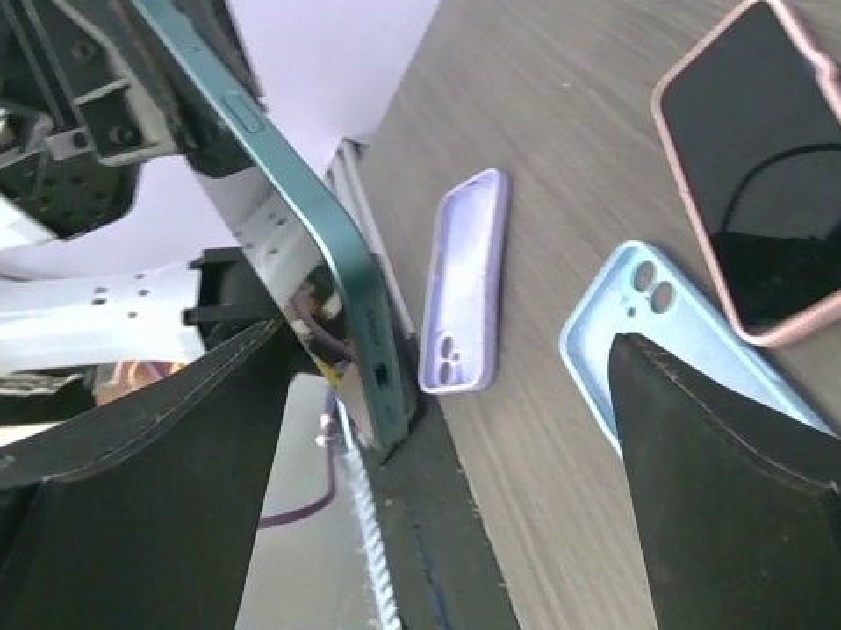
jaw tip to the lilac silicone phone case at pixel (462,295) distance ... 32.4 cm
